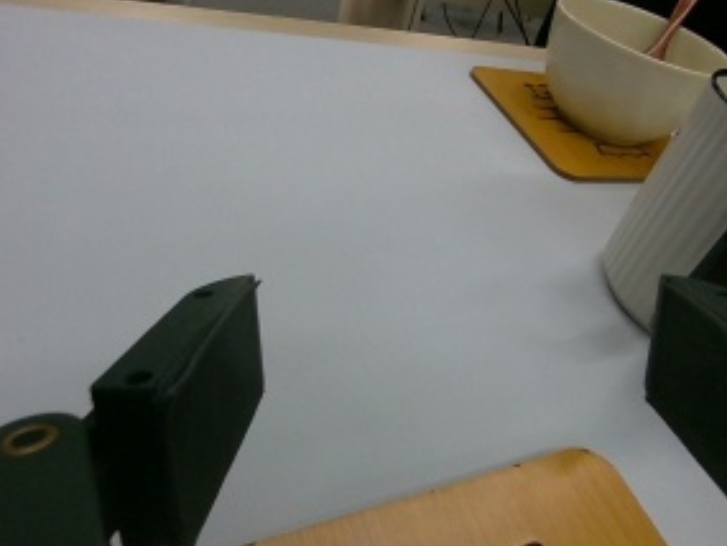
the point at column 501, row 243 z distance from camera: 25.8 cm
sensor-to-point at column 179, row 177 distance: 24.6 cm
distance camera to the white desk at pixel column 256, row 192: 24.9 cm
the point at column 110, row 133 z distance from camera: 25.8 cm
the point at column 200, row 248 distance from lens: 21.7 cm
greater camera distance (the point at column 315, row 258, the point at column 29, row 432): The point at column 315, row 258
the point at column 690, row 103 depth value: 31.7 cm
